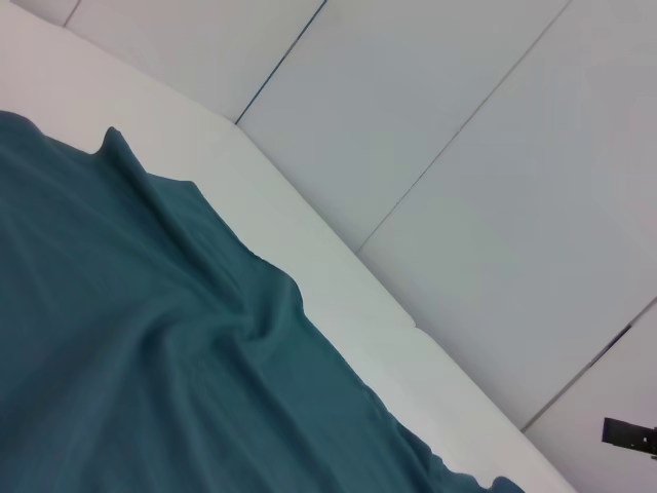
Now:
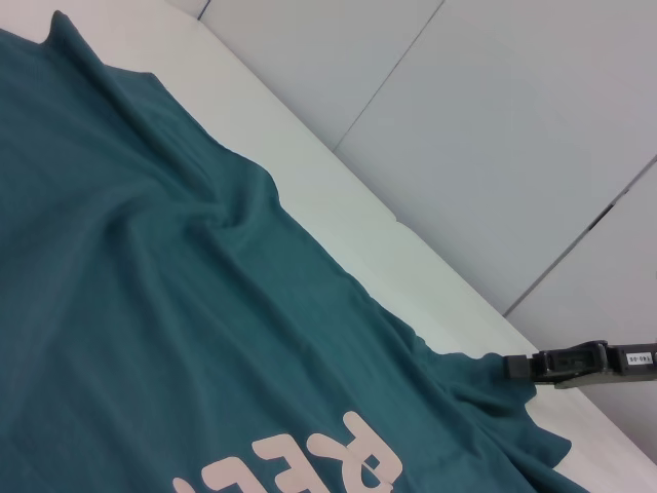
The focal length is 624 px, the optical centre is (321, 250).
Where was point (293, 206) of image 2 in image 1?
[316, 313]
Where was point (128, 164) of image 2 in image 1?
[165, 275]
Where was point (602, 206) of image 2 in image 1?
[621, 326]
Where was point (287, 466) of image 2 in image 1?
out of view
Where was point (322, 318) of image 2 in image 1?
[341, 436]
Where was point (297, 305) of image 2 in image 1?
[316, 422]
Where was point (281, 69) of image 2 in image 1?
[310, 173]
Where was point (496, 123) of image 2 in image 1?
[516, 237]
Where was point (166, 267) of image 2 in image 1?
[195, 382]
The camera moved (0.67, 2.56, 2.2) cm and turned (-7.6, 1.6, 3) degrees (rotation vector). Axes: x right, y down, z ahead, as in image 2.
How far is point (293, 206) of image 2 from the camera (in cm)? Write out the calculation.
Same point in image 1: (316, 313)
Lens distortion: small
Without the rotation = (316, 313) rotated by (7.6, -1.6, -3) degrees = (300, 231)
Shift in y = 231 - 206 = 25 px
Pixels from centre = 231 - 250 = -19 px
Depth = (focal length * move down - pixels from centre * move ahead) / shift = (624 * 2.56 - (-19) * 2.2) / 25 = (1597.44 - (-41.8)) / 25 = 1639.24 / 25 = 65.6 cm
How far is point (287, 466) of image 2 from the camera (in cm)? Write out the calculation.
Same point in image 1: out of view, so can't triangulate
Estimated depth ~ 31.8 cm
